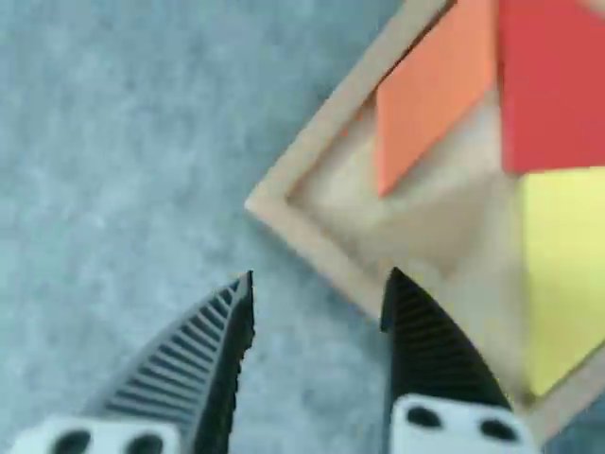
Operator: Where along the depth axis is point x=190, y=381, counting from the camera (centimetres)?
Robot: 8.5 centimetres
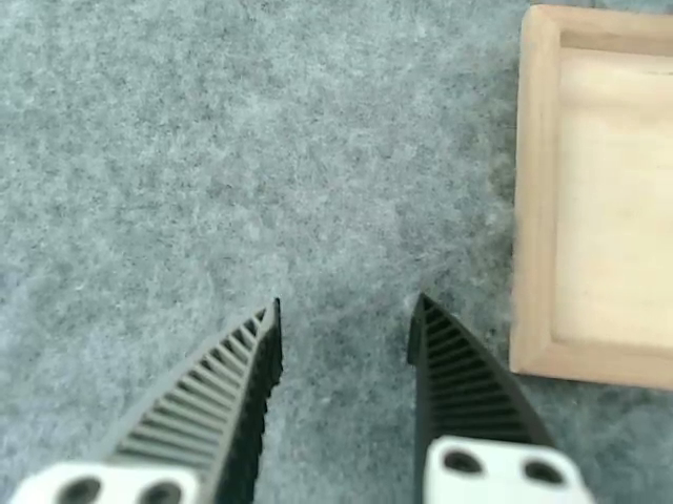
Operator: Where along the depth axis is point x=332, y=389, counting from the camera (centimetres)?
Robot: 14.5 centimetres
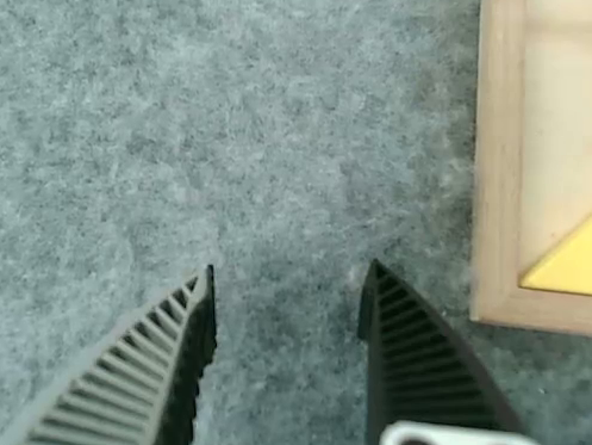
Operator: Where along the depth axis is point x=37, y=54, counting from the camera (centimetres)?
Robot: 16.1 centimetres
